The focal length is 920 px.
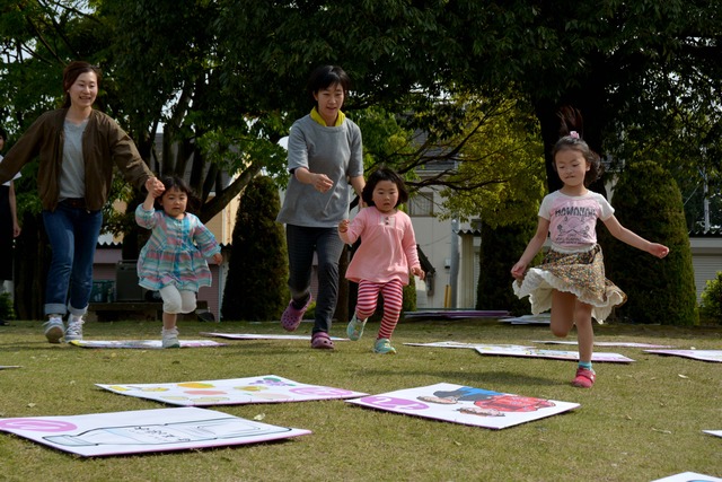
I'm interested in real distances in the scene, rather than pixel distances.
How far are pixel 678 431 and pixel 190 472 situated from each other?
233 cm

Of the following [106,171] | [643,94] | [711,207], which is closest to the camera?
[106,171]

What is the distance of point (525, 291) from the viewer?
5.75 meters

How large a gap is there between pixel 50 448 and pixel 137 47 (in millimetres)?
14313

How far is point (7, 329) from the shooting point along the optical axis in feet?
35.0

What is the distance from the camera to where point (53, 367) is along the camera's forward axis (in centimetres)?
561

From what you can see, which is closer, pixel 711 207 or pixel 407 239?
pixel 407 239

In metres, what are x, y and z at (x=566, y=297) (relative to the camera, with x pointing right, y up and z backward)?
(1.32, -0.36, -5.89)

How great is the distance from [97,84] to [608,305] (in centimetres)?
424

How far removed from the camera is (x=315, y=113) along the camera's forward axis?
726 centimetres

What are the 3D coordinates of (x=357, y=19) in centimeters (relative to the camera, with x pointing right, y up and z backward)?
(-6, 313, -1299)

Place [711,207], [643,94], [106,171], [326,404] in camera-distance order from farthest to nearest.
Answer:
1. [711,207]
2. [643,94]
3. [106,171]
4. [326,404]

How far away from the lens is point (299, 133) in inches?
281

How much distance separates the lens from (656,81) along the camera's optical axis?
16062 millimetres

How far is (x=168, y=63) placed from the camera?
16.6 meters

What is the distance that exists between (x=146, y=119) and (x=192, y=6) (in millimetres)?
2317

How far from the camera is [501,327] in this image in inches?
541

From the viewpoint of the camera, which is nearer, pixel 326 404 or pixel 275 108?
pixel 326 404

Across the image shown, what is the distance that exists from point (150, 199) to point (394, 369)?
2356mm

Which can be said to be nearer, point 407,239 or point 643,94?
point 407,239

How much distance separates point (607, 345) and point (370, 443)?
5495 millimetres

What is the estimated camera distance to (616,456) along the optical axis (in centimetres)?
360

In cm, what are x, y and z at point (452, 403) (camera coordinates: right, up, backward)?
(45, -80, -453)
